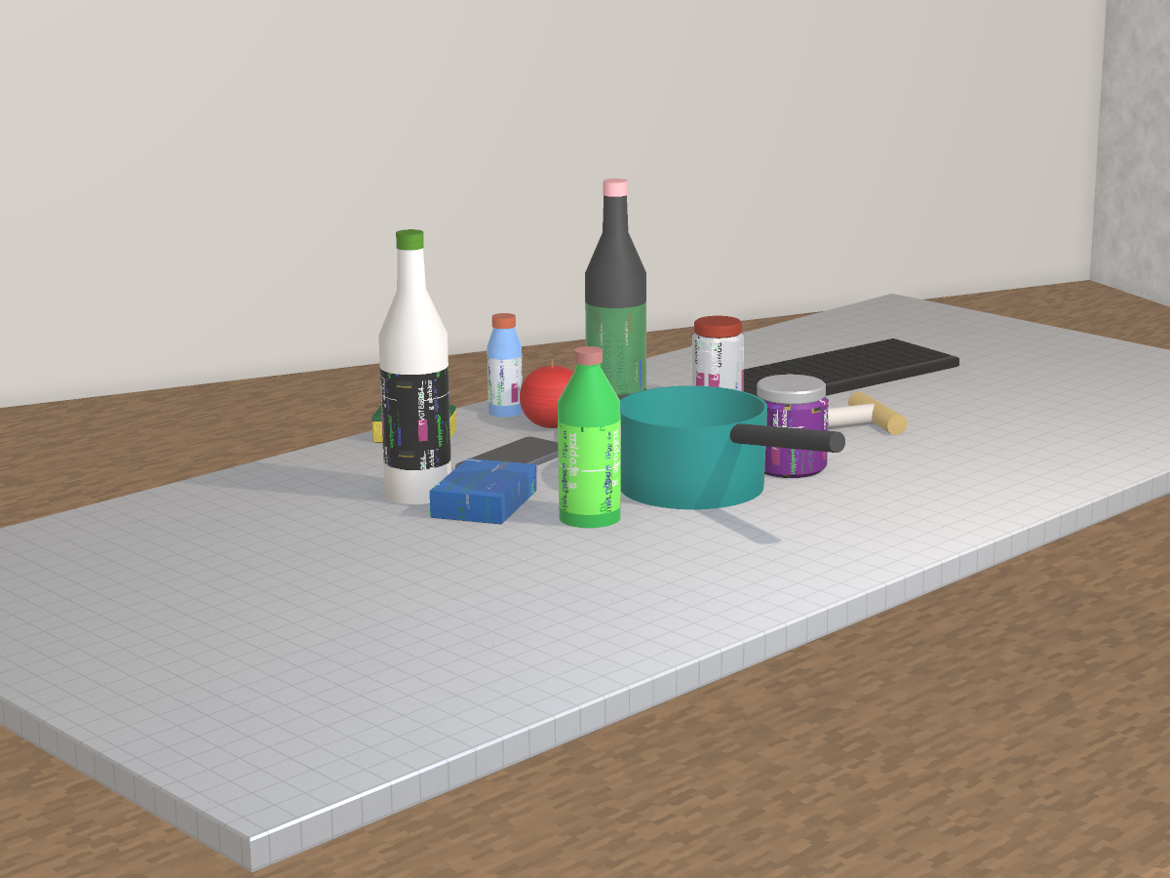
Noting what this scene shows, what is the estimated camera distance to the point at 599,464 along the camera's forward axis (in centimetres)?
234.1

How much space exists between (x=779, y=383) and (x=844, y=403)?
31.1 centimetres

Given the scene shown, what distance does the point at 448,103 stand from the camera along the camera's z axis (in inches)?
224.95

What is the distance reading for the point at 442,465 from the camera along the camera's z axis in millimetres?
2443

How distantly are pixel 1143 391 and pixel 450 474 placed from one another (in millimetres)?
974

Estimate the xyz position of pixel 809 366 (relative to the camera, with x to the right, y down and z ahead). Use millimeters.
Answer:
(300, -97, 2921)

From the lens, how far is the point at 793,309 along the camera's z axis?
20.667 feet

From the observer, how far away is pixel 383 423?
2437 mm

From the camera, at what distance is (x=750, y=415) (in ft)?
8.246

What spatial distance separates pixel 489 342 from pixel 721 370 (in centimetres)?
29.5

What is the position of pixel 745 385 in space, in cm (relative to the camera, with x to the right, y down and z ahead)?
(20.8, -6.9, 283.2)

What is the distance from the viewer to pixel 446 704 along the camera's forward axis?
1919 mm

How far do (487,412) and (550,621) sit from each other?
2.369 ft

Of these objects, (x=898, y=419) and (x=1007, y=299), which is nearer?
(x=898, y=419)

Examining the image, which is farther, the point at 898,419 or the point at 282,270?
the point at 282,270

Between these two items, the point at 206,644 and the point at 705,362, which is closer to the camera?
the point at 206,644

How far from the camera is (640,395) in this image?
99.36 inches
